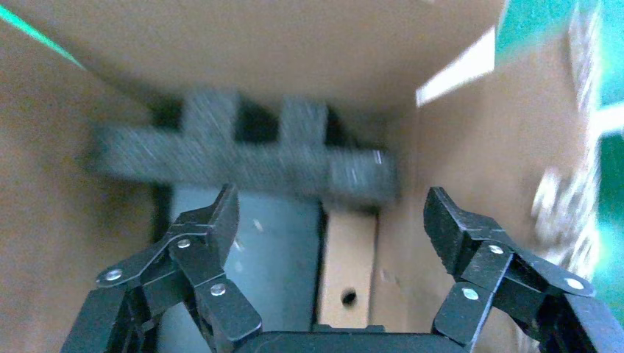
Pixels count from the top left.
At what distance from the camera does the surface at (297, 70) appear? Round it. 0.26 meters
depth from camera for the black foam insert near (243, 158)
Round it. 0.28 meters
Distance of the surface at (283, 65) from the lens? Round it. 0.25 meters
